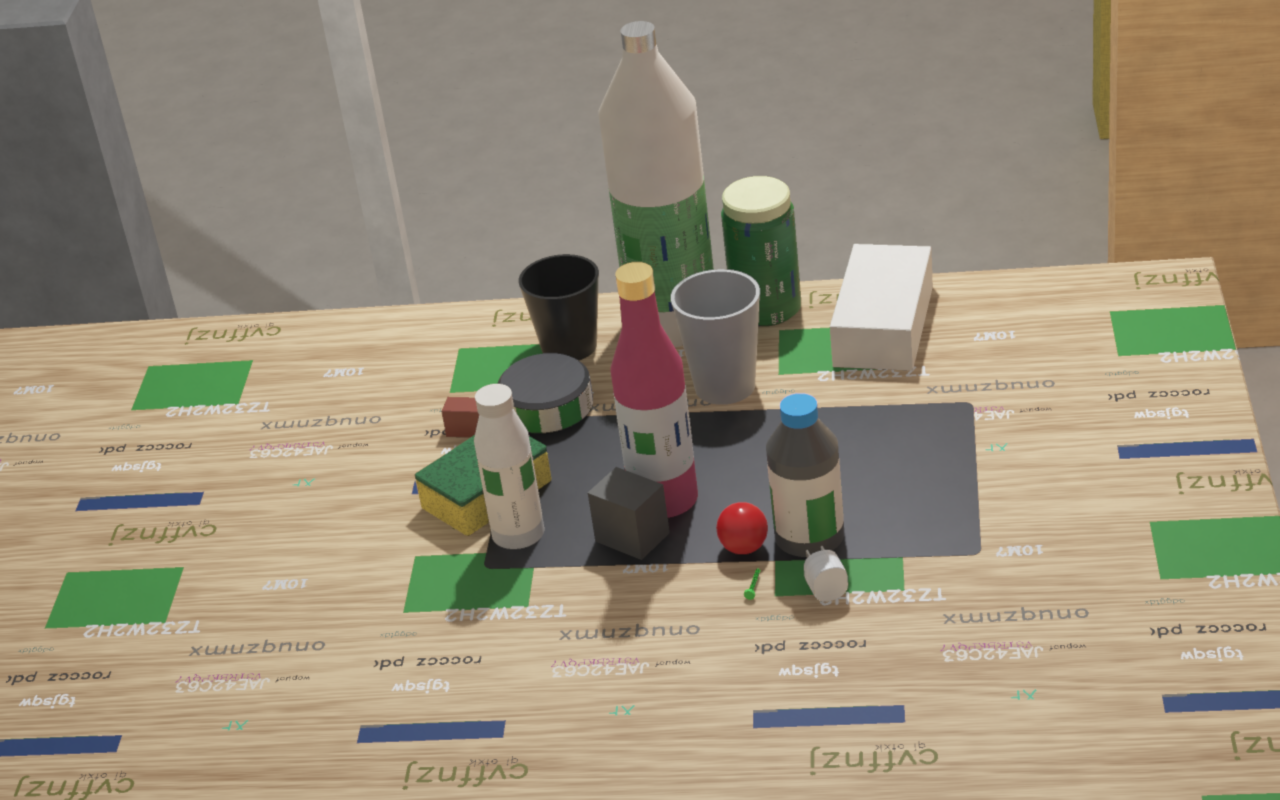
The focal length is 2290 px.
(1) Q: distance between the spot at [869, 386] and the charger at pixel [825, 575]? Tell me briefly.
Solution: roughly 0.30 metres
(2) How much distance separates the camera from the box at pixel [882, 307]? Tell me briefly.
Solution: Roughly 2.09 metres.
(3) Give me the range from the camera to the charger at pixel [825, 575]. Tell me briefly.
Solution: The charger at pixel [825, 575] sits about 1.83 metres away.
(4) Compute the norm of the vector from the bottle at pixel [804, 479] to the box at pixel [882, 307]. Tell me briefly.
Solution: Estimated: 0.30 metres.
(5) Tell me how far into the scene the bottle at pixel [804, 479] sits, measured from the camera. Tell me briefly.
Solution: Roughly 1.84 metres from the viewpoint.
(6) So how far away from us is the can at pixel [549, 392] in this picture? Tell me briefly.
Solution: It's roughly 2.06 metres from the lens.
(7) From the camera, how far is the spot at [405, 550]? Tell me briefly.
Solution: The depth is 1.96 metres.
